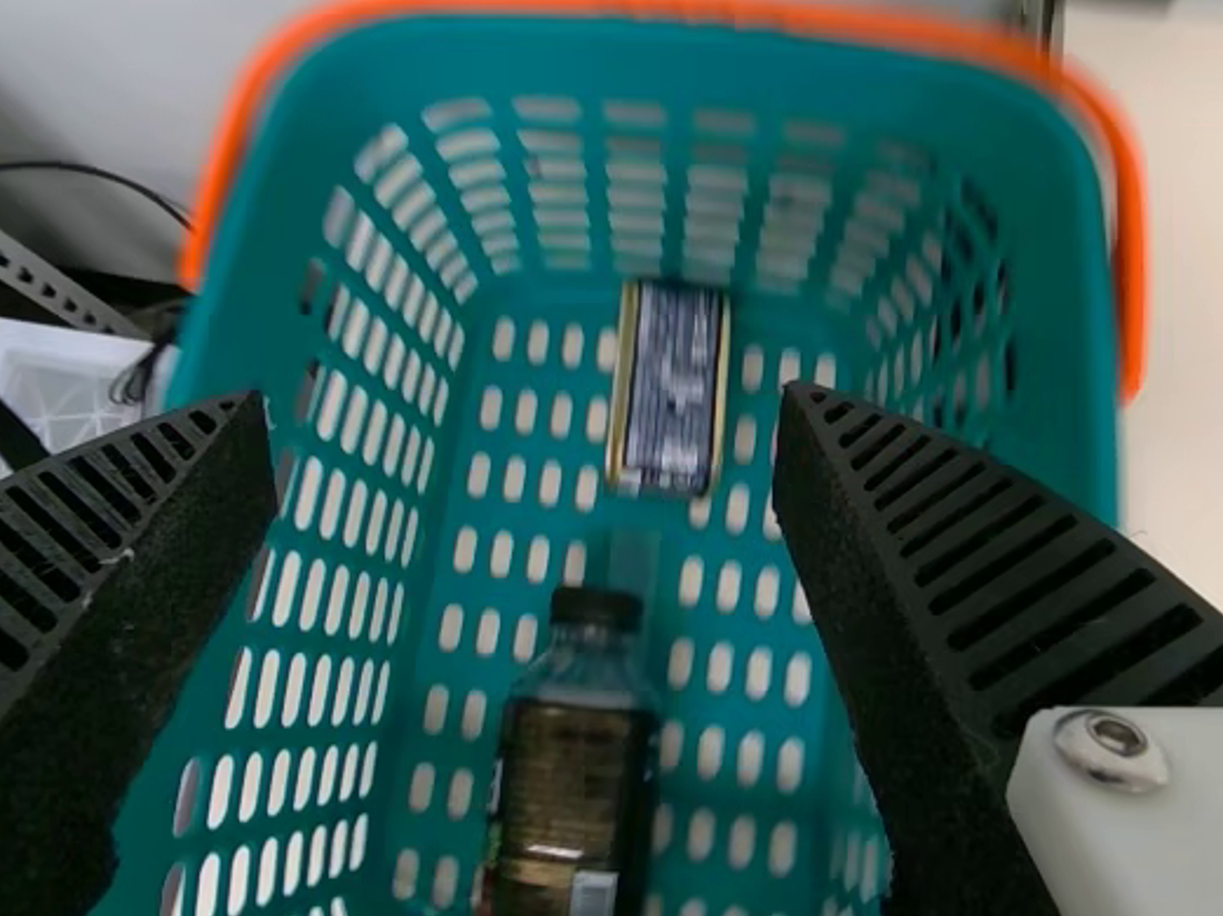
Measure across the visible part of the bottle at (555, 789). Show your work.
Real size ~ 6.0 cm
Opposite edges: (492, 784), (654, 799)
Apparent size = sqrt((654 - 492)**2 + (799 - 784)**2) = 163 px
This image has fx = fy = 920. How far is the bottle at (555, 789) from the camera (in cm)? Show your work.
Distance from the camera = focal length * real size / apparent size = 920 * 6.0 / 163 = 33.9 cm
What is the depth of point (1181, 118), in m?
0.36
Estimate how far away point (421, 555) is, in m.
0.42
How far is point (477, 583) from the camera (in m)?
0.43
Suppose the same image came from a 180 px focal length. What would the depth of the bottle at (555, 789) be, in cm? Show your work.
Distance from the camera = focal length * real size / apparent size = 180 * 6.0 / 163 = 6.6 cm
